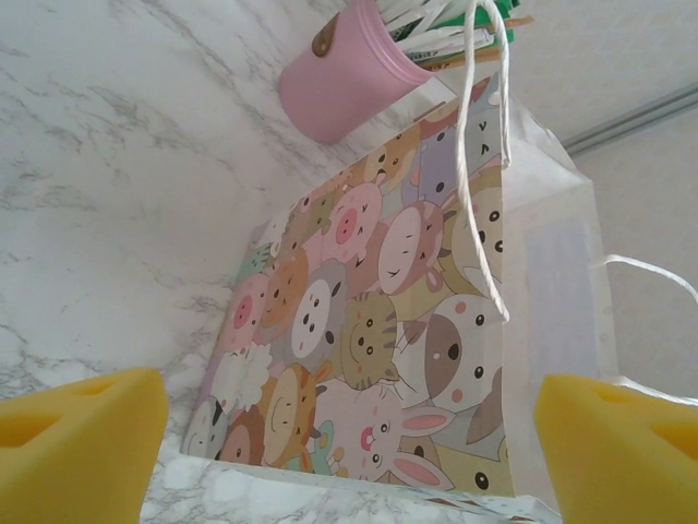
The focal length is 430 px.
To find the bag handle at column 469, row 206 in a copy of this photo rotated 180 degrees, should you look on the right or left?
Left.
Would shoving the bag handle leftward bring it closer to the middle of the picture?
Yes.
